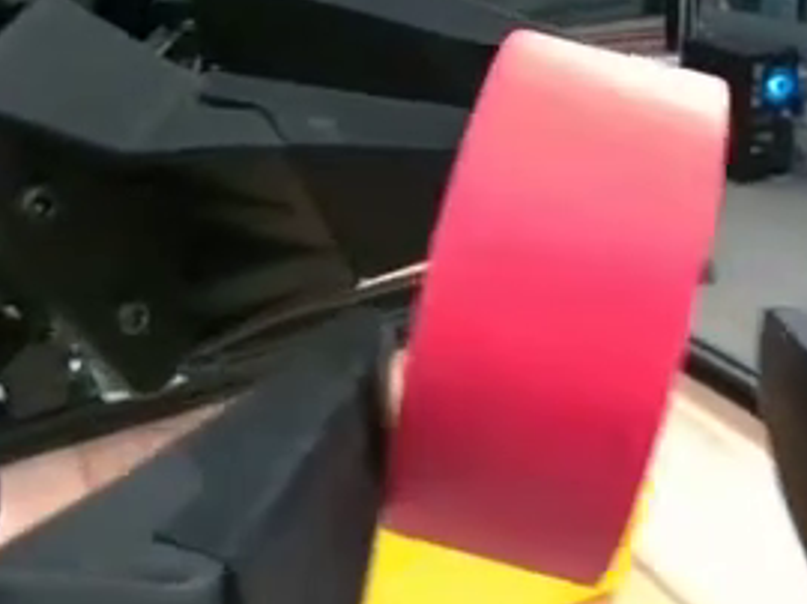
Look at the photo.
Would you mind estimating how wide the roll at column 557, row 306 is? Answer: 24 mm
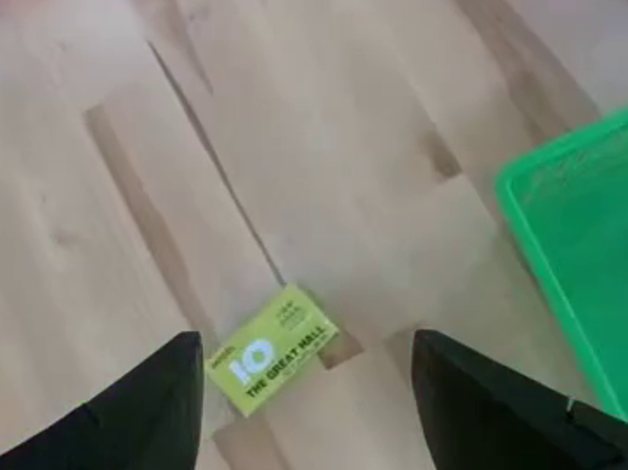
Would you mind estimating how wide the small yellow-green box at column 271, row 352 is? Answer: 29 mm
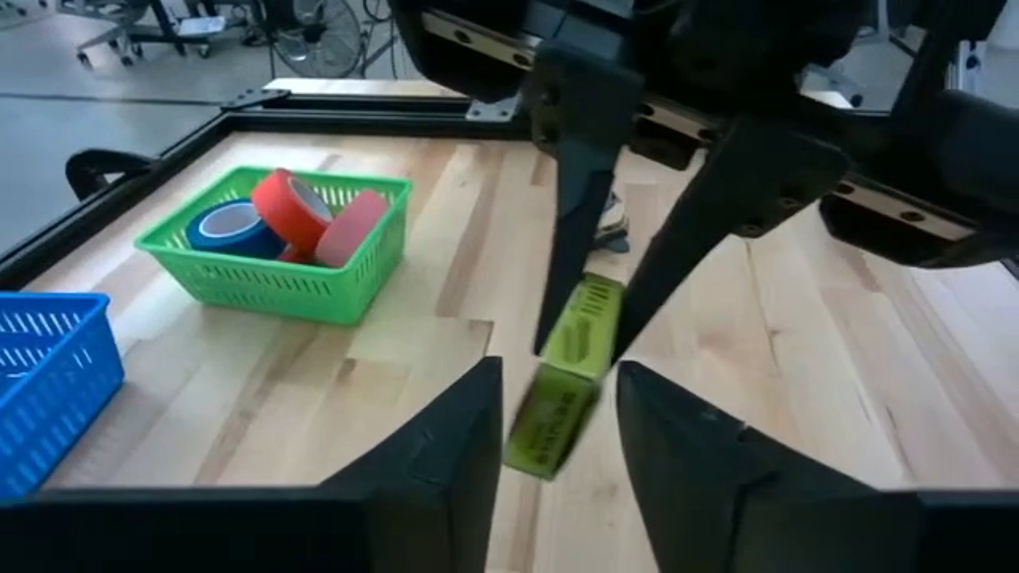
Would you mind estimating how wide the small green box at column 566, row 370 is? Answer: 13 mm
